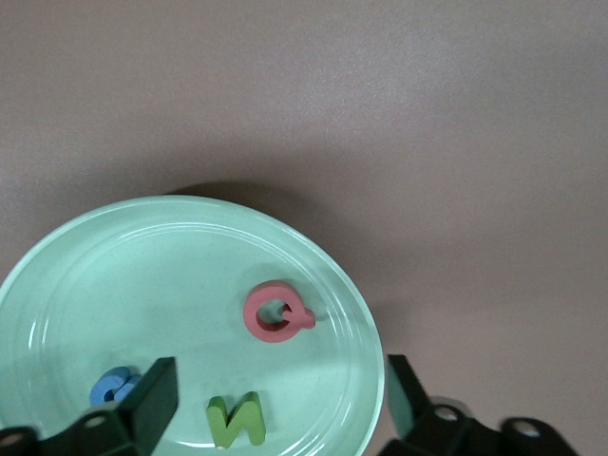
To push the mint green plate @ (x=146, y=279) off the nearer of the photo's left and right edges, which side of it do I poke, left or right? Format: JSON
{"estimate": "right"}

Pulling the mint green plate @ (x=146, y=279) toward the side edge of the photo it's farthest from: left or right? Format: JSON
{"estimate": "right"}

